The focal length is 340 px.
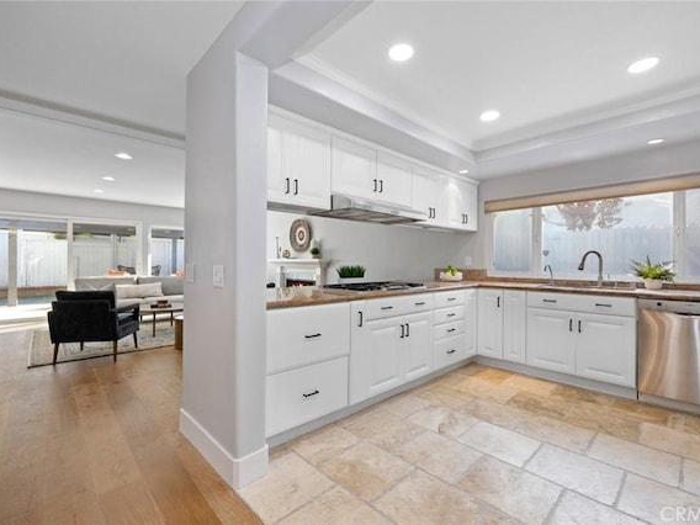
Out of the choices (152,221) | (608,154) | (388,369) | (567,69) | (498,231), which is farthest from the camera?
(152,221)

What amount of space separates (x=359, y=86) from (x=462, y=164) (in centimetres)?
167

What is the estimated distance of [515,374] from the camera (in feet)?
11.5

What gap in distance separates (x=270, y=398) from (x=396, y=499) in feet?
2.78

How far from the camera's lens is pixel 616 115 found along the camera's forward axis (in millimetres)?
2665

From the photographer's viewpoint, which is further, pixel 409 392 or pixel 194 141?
pixel 409 392

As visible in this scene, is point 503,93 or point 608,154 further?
point 608,154

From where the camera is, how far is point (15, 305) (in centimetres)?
625

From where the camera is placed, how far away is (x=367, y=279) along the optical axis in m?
5.08

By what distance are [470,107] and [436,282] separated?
6.56 feet

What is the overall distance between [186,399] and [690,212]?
14.5ft

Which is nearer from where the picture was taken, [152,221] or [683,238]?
[683,238]

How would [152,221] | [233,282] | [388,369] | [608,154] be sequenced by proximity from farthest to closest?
[152,221] > [608,154] > [388,369] > [233,282]

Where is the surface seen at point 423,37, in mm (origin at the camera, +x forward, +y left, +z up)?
(1882, -404, 1240)

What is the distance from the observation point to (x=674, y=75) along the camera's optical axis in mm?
2215

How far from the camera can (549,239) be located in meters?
3.89

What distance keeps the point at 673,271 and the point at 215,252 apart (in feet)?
12.8

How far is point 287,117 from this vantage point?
234 cm

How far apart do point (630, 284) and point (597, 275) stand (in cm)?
31

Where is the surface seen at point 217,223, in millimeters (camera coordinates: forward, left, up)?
(1907, 739, 216)

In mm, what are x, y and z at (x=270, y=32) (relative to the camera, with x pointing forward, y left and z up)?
(1563, 364, 1051)

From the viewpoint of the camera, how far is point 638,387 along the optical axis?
2.78 metres

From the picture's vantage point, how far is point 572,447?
6.85ft
